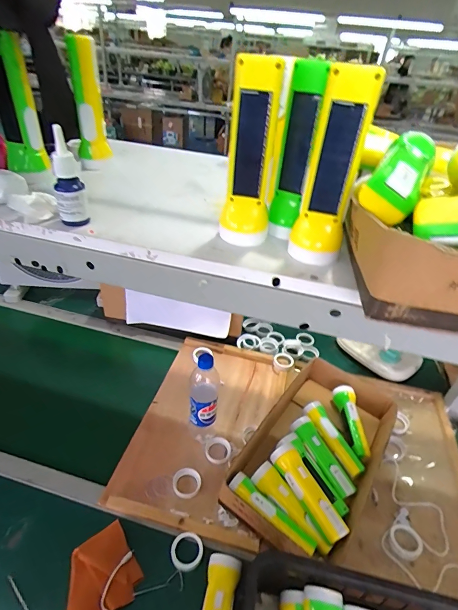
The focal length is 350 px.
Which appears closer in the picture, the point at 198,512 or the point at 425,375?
the point at 198,512

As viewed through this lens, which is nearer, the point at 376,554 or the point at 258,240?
the point at 258,240

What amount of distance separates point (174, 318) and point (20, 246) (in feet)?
1.94

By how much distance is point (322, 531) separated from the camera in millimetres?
592

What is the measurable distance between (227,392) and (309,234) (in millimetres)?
628

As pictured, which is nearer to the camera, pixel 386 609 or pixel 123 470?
pixel 386 609

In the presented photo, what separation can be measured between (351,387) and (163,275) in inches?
26.02

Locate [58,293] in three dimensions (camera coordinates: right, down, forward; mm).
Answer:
(-535, -35, 1109)

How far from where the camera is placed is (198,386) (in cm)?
70.4

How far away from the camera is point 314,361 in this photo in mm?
913

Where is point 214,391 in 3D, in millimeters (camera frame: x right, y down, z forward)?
(-29, 174, 709)

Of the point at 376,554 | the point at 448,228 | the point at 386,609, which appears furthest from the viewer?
the point at 376,554

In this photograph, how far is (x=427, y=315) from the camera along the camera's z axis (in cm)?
27.0

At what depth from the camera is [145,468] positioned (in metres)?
0.72

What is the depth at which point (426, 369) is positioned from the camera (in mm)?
1012

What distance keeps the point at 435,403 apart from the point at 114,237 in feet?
2.96

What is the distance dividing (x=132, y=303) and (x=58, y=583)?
1.875ft

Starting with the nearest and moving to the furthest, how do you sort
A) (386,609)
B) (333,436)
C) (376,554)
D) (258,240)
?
1. (258,240)
2. (386,609)
3. (376,554)
4. (333,436)

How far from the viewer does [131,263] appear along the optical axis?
0.38 m

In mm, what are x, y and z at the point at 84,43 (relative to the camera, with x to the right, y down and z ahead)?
(-177, -321, 435)

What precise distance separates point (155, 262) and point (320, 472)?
0.56 meters

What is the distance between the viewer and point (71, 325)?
1.05 metres

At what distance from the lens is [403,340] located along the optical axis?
1.115ft
